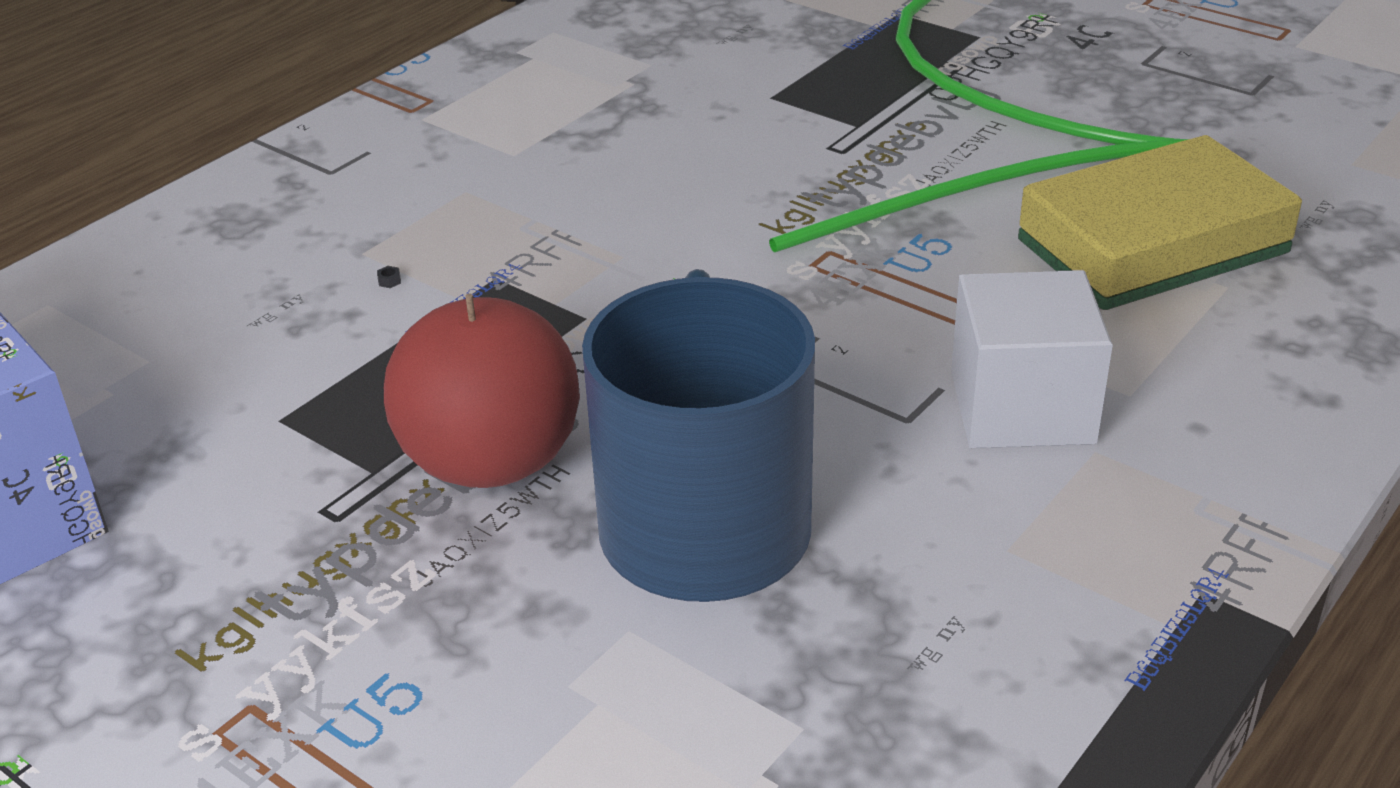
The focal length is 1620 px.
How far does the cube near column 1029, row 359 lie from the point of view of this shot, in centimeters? 58.5 cm
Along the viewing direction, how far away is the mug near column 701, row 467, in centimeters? 51.4 cm
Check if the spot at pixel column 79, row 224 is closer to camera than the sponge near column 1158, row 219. No
